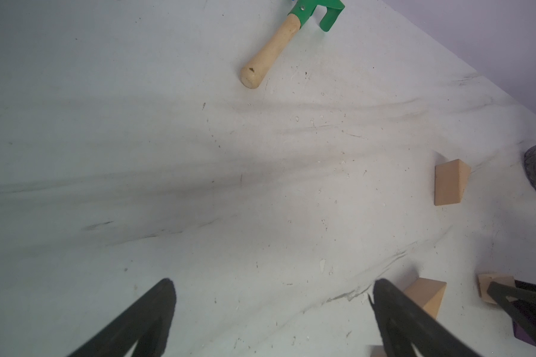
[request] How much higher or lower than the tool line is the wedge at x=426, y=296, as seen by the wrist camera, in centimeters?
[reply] down by 10.5
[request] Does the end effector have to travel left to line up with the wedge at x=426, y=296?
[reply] no
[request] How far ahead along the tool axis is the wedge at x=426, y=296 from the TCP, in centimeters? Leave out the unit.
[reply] 6.8
